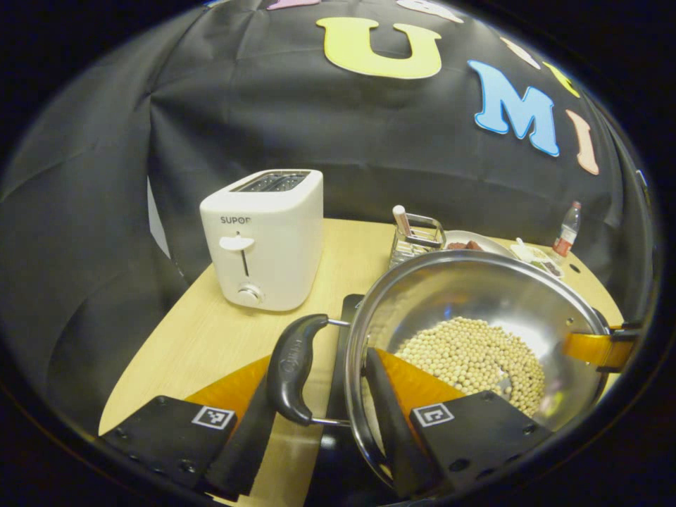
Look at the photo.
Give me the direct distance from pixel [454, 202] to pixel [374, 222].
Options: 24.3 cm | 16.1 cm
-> 24.3 cm
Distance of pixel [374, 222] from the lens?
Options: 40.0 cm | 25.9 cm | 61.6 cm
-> 61.6 cm
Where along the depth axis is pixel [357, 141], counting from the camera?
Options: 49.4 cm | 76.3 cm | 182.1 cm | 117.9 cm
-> 49.4 cm
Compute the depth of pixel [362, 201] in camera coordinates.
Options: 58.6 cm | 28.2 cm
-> 58.6 cm
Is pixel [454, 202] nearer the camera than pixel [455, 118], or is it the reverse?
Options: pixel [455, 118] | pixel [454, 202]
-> pixel [455, 118]
